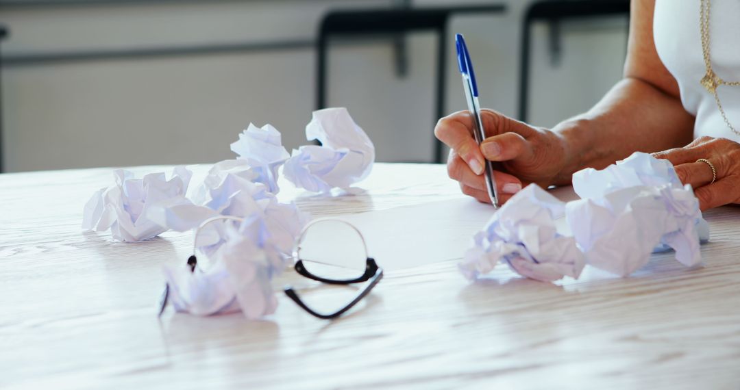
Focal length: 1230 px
est. distance the black eyeglass frame near (299, 269) to the eyeglasses near (305, 256) = 4.8 centimetres
the black eyeglass frame near (299, 269) camera distance = 81.1 centimetres
proximity winner the blue ballpoint pen vs the white crumpled paper ball near (525, 240) = the white crumpled paper ball
sensor-to-point (475, 193) distance = 105.8 centimetres
point (686, 63) camera distance = 108.4 centimetres
the eyeglasses near (305, 256) camera depth = 85.9 centimetres
point (307, 159) depth = 109.1 centimetres
the blue ballpoint pen near (474, 111) ↔ the white crumpled paper ball near (525, 240) distance = 27.2 centimetres
